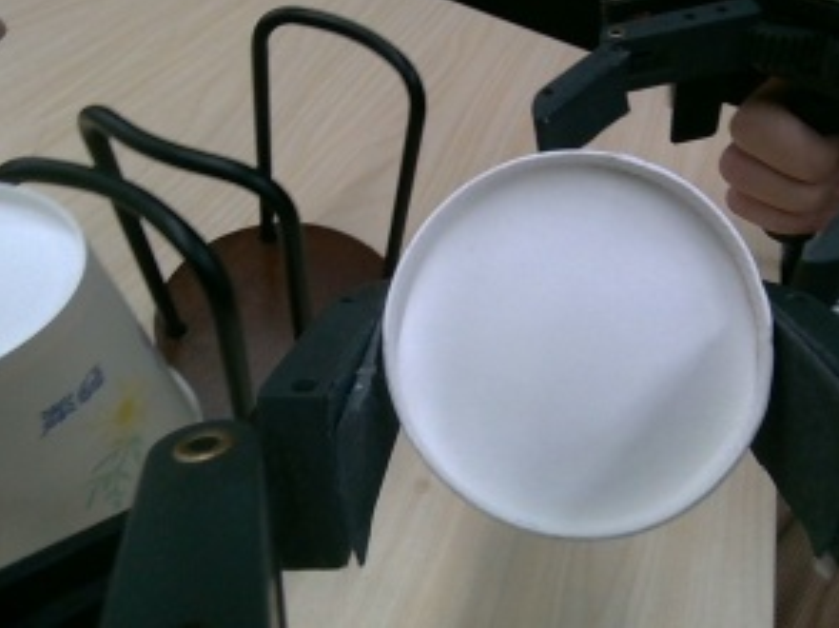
width check, the cup near [577, 326] vs 2.2 centimeters: is it wider
(yes/no) yes
the depth at the cup near [577, 326]? Round it. about 8 centimeters
